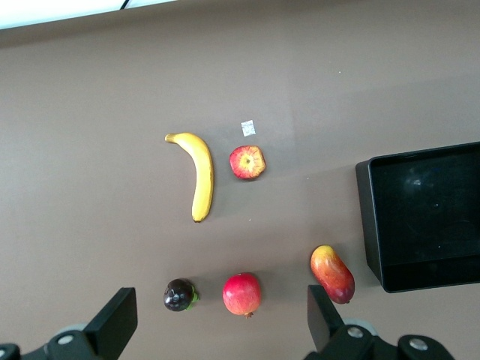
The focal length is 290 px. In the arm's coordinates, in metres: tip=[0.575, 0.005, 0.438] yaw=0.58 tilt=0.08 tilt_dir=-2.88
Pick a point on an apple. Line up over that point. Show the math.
Apple: at (247, 161)
Where the gripper would land: (253, 199)
Error right in the image ≈ -0.007 m
Error up in the image ≈ 0.079 m
Image right, in the arm's axes = (cos(yaw), sin(yaw)) = (cos(0.58), sin(0.58)) = (0.836, 0.548)
Image up, in the arm's axes = (-sin(yaw), cos(yaw)) = (-0.548, 0.836)
Move = error right · image right + error up · image up = -0.007 · (0.836, 0.548) + 0.079 · (-0.548, 0.836) = (-0.049, 0.062) m
Goal = tip + move = (0.575, 0.005) + (-0.049, 0.062) = (0.526, 0.067) m
Distance to move = √((-0.049)² + 0.062²) = 0.079 m
Lined up before moving (within 0.02 m)? 0.079 ≥ 0.02, so no
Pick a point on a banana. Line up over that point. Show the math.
Banana: at (189, 142)
Where the gripper would land: (253, 199)
Error right in the image ≈ -0.125 m
Error up in the image ≈ 0.120 m
Image right, in the arm's axes = (cos(yaw), sin(yaw)) = (cos(0.58), sin(0.58)) = (0.836, 0.548)
Image up, in the arm's axes = (-sin(yaw), cos(yaw)) = (-0.548, 0.836)
Move = error right · image right + error up · image up = -0.125 · (0.836, 0.548) + 0.120 · (-0.548, 0.836) = (-0.170, 0.032) m
Goal = tip + move = (0.575, 0.005) + (-0.170, 0.032) = (0.405, 0.037) m
Distance to move = √((-0.170)² + 0.032²) = 0.173 m
Lined up before moving (within 0.02 m)? 0.173 ≥ 0.02, so no
